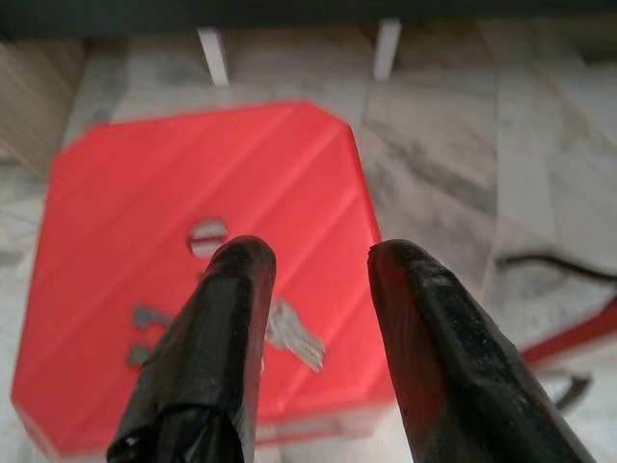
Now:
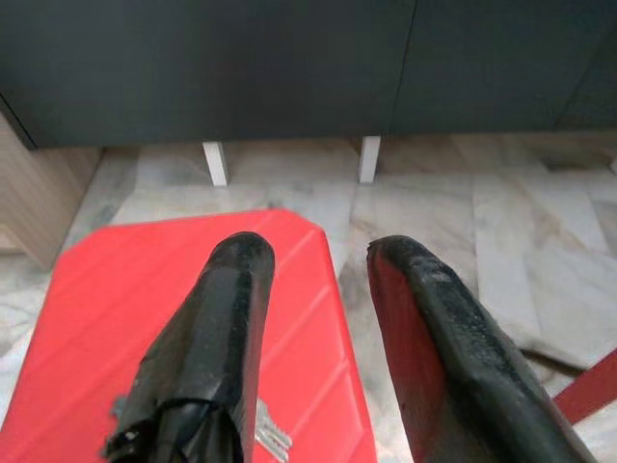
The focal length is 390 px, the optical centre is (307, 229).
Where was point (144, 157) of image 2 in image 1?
[134, 53]
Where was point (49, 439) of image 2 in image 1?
[70, 350]
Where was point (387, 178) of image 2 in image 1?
[404, 75]
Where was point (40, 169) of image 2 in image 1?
[19, 66]
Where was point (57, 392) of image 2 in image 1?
[71, 304]
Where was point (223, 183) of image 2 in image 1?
[224, 83]
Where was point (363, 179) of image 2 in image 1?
[378, 77]
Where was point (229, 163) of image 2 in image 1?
[230, 59]
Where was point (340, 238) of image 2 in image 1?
hidden
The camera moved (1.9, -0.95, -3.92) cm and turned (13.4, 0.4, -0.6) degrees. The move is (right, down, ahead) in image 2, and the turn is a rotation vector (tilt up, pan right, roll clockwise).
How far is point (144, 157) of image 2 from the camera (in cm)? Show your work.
Match in image 1: (134, 53)
Lens distortion: small
With the camera's turn undone = (134, 53) rotated by (-13.4, -0.4, 0.6) degrees = (145, 152)
Parallax in y = 152 − 157 = -5 px, too small to triangulate
Depth by eye ≈ 114.8 cm
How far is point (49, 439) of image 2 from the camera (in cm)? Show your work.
Match in image 1: (70, 350)
Lens distortion: small
With the camera's turn undone = (70, 350) rotated by (-13.4, -0.4, 0.6) degrees = (38, 458)
Parallax in y = 458 − 439 = 19 px
Pixels from centre = 458 − 229 = 229 px
Depth = (focal length × move down − pixels from centre × move ahead) ÷ parallax = (390 × (-0.95) − 229 × (-3.92)) ÷ 19 = (-370.5 − (-897.68)) ÷ 19 = 527.18 ÷ 19 = 27.7 cm
